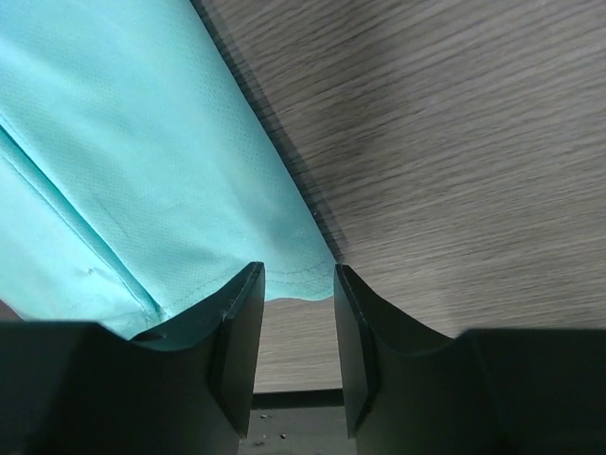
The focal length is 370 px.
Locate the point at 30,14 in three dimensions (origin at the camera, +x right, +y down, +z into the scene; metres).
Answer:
(-0.099, -0.076, 0.133)

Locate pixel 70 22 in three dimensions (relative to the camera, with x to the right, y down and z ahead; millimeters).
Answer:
(-84, -73, 131)

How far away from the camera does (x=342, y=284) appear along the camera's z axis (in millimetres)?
118

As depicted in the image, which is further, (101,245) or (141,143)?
(101,245)

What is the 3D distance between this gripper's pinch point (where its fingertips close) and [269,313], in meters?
0.066

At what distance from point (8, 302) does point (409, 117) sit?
0.286m

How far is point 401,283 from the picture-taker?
0.567 ft

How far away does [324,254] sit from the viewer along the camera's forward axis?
0.543ft

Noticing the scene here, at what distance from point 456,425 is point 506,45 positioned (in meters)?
0.113

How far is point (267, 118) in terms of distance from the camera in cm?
13.9

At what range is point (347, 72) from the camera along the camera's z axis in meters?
0.124

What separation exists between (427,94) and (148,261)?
0.499 feet

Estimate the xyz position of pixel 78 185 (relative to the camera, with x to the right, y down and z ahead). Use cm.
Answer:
(-10.6, -1.9, 17.1)

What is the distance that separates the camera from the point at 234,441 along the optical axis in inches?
3.50

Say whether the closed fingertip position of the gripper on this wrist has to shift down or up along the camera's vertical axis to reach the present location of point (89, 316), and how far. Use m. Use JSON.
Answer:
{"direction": "down", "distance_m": 0.039}

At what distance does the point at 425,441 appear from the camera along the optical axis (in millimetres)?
48

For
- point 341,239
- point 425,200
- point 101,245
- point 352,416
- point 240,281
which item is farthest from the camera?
point 101,245

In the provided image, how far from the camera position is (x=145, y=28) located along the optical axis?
0.125 m

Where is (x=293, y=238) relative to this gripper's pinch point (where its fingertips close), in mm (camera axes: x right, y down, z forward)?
(-2, -13, 13)

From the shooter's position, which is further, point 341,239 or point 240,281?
point 341,239

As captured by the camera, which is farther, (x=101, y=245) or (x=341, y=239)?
(x=101, y=245)

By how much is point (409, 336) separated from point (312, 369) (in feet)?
0.550

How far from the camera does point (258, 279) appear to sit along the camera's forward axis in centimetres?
12.6

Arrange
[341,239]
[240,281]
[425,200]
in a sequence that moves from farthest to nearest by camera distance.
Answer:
[341,239]
[425,200]
[240,281]

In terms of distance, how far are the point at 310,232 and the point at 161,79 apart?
0.083 m

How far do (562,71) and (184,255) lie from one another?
16.8 centimetres

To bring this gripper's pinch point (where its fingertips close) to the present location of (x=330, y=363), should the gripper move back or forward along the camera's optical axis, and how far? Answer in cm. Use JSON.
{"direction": "forward", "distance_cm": 7.3}
